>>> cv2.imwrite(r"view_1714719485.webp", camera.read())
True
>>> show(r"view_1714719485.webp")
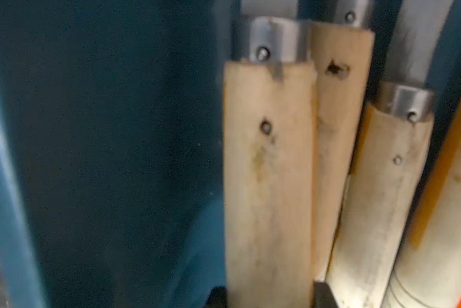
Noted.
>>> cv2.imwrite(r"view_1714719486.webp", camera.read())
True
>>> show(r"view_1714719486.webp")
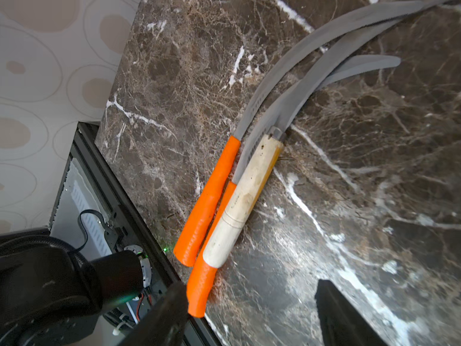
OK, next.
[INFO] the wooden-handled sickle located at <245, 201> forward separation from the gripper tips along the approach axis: 3.6 inches
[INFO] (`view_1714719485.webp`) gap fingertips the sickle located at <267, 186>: 1.9 inches
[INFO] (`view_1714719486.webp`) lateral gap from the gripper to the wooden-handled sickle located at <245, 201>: left 0.3 inches
